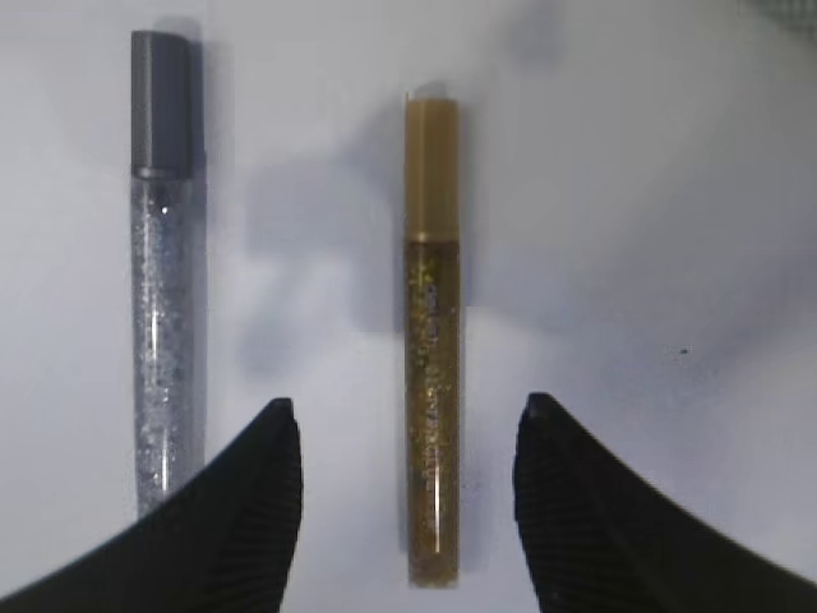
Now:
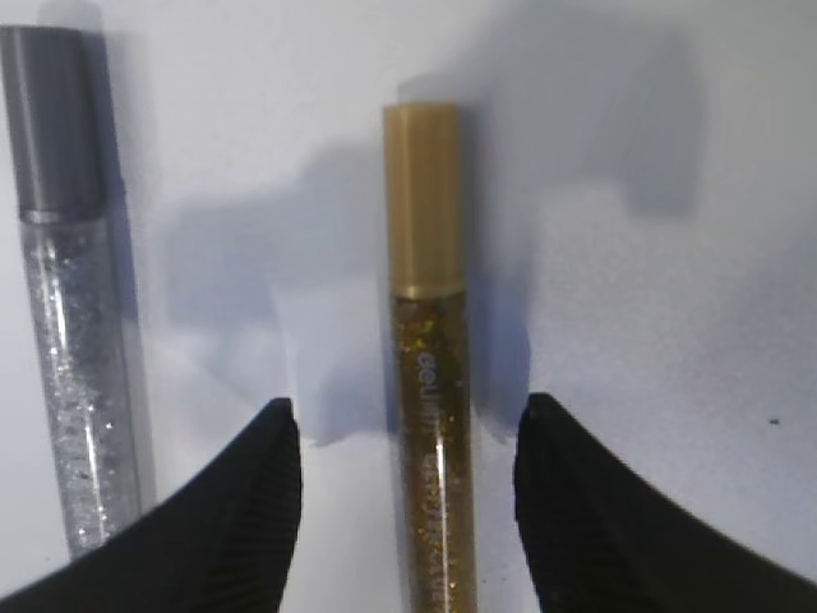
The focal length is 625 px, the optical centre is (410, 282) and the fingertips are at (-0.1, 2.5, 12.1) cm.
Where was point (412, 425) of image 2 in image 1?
[416, 342]
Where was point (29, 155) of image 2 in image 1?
[145, 125]
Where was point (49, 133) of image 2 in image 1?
[161, 110]
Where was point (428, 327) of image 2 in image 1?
[431, 264]
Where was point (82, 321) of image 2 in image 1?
[170, 257]
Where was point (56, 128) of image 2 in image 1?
[167, 106]
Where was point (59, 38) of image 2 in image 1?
[175, 42]
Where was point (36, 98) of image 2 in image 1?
[154, 83]
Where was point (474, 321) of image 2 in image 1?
[465, 264]
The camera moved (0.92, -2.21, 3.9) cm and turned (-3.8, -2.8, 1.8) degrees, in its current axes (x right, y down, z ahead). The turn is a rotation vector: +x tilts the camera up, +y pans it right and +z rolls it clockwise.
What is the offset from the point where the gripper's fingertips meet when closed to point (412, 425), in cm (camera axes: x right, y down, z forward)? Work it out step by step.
In image 1: (416, 342)
Lens distortion: small
Without the rotation = (416, 342) rotated by (3.8, 2.8, -1.8) degrees = (448, 300)
Shift in y = 300 − 425 = -125 px
Pixels from centre = 300 − 282 = 18 px
Depth = (focal length × move down − pixels from centre × move ahead) ÷ shift = (625 × (-2.21) − 18 × 3.9) ÷ (-125) = (-1381.25 − 70.2) ÷ (-125) = -1451.45 ÷ (-125) = 11.6 cm
Right of the camera = (x − centre x) × depth ÷ focal length = (412 − 410) × 11.6 ÷ 625 = 0.0 cm
Down from the camera = (y − centre y) × depth ÷ focal length = (425 − 282) × 11.6 ÷ 625 = 2.7 cm
Offset = (right, down, depth) − fingertips = (0.0, 2.7, 11.6) − (-0.1, 2.5, 12.1) = (0.1, 0.2, -0.5) cm
Between the fingers? yes
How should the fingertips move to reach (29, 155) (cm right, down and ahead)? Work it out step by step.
In image 1: (145, 125)
Lens distortion: small
Without the rotation = (145, 125) rotated by (3.8, 2.8, -1.8) degrees = (170, 92)
Shift in x = 170 − 29 = 141 px
Pixels from centre = 170 − 410 = -240 px
Depth = (focal length × move right − pixels from centre × move ahead) ÷ shift = (625 × 0.92 − (-240) × 3.9) ÷ 141 = (575 − (-936)) ÷ 141 = 1511 ÷ 141 = 10.7 cm
Right of the camera = (x − centre x) × depth ÷ focal length = (29 − 410) × 10.7 ÷ 625 = -6.5 cm
Down from the camera = (y − centre y) × depth ÷ focal length = (155 − 282) × 10.7 ÷ 625 = -2.2 cm
Offset = (right, down, depth) − fingertips = (-6.5, -2.2, 10.7) − (-0.1, 2.5, 12.1) = (-6.4, -4.7, -1.4) cm
Between the fingers? no
